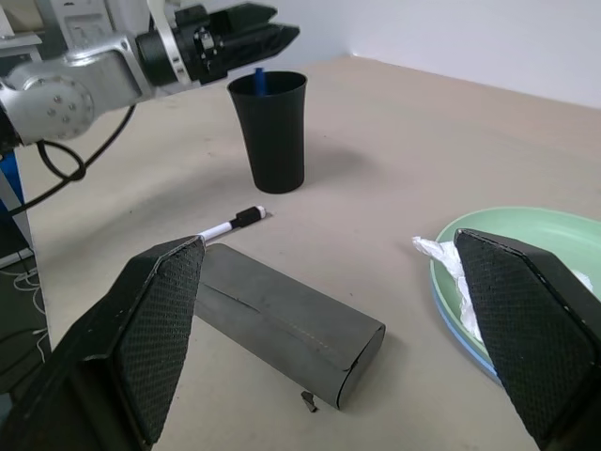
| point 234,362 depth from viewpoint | 10.0 inches |
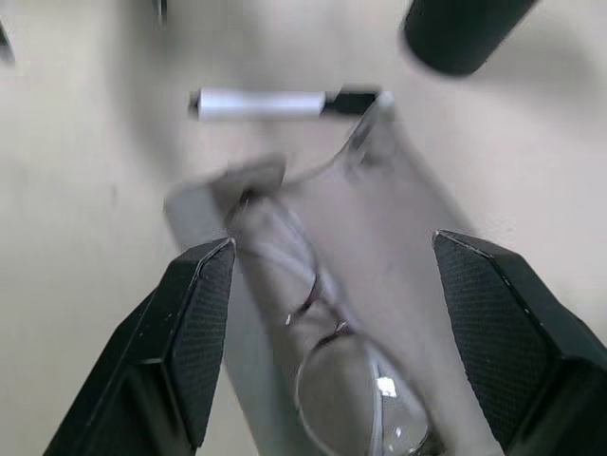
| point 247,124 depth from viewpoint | 7.9 inches |
